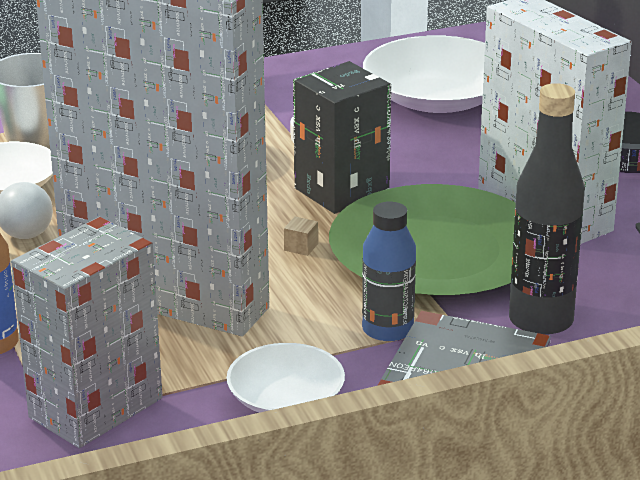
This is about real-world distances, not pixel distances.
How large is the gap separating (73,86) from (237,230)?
0.629 feet

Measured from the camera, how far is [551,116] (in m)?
1.48

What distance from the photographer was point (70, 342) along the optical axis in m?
1.38

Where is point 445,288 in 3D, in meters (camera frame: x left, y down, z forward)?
(-0.117, 0.045, 1.617)

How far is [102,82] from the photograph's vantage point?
1503 mm

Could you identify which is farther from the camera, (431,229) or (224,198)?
(431,229)

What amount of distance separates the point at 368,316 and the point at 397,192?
0.24 m

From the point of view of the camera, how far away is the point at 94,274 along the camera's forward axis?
4.498 ft

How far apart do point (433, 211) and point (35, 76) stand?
47.6cm

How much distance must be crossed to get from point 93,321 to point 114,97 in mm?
222

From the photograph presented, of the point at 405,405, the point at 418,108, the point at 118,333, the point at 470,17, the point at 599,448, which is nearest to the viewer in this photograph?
the point at 405,405

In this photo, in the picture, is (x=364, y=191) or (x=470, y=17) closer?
(x=364, y=191)

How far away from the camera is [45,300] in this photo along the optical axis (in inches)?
54.17

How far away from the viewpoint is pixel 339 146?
68.03 inches

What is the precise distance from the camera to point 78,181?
61.78 inches

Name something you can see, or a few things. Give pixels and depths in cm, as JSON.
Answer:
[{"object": "bottle", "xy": [548, 222], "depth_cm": 151.8}, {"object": "bowl", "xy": [431, 72], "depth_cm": 204.4}]

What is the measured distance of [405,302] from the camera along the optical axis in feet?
5.08

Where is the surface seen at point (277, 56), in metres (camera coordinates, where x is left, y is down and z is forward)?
(0.052, -0.223, 2.101)
